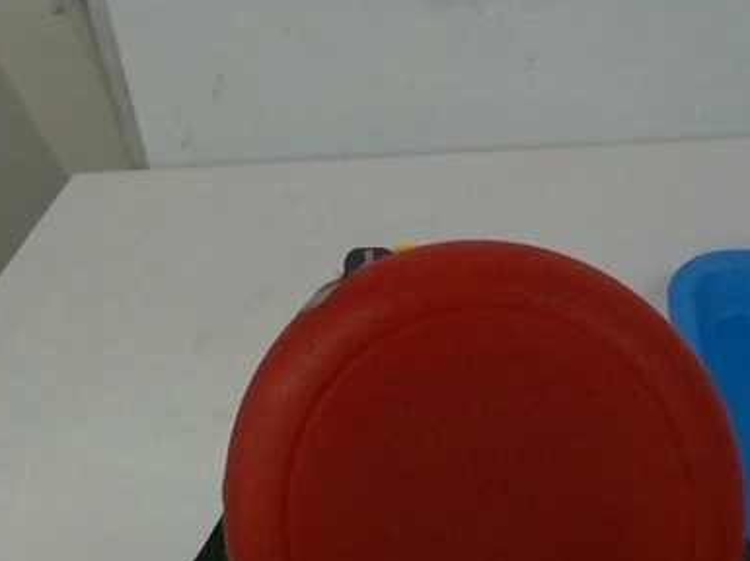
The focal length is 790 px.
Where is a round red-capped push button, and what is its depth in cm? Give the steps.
Position in the image: (486, 456)
Edges: (228, 452), (737, 452)
Span in pixels = 737 − 228 = 509 px
Real span ≈ 3.8 cm
Distance = focal length × real span / span in pixels = 790 × 3.8 / 509 = 5.9 cm
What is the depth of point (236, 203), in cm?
64.1
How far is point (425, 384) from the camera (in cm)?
6.2
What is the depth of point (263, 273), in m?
0.572
